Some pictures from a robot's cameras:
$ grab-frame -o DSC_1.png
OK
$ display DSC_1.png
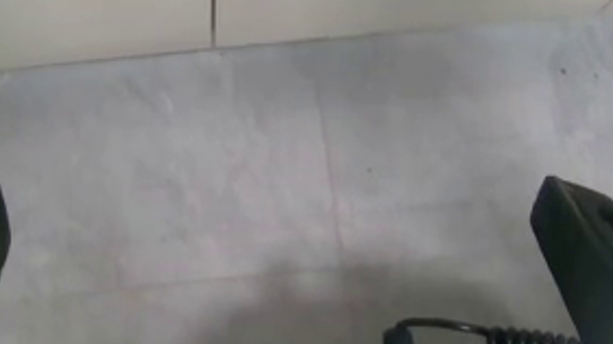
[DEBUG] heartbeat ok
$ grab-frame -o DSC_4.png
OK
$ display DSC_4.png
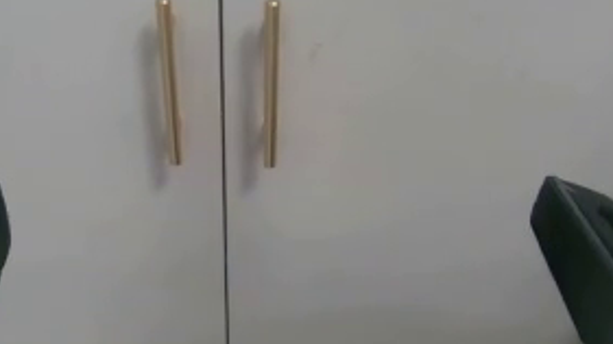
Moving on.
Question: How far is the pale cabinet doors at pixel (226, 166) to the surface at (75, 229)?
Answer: Roughly 0.17 metres.

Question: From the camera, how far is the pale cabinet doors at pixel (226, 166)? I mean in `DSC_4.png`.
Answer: Roughly 0.65 metres.

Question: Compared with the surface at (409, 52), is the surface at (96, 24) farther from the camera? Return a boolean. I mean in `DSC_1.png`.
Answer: False

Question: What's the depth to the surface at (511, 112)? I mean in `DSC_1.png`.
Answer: Roughly 0.87 metres.

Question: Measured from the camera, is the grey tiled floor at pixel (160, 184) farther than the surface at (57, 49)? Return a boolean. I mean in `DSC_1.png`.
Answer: True

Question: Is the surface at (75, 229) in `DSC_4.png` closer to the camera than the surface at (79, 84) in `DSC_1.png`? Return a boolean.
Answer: True

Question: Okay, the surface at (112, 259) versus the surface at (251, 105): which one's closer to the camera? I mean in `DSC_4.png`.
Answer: The surface at (251, 105).

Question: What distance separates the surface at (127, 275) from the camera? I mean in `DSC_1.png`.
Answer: Roughly 0.77 metres.

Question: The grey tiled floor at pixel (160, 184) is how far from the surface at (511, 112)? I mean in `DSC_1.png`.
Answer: Roughly 0.42 metres.

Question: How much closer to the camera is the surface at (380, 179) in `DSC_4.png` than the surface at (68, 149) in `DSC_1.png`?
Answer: 0.12 metres.

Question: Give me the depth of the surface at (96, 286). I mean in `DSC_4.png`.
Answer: Roughly 0.73 metres.

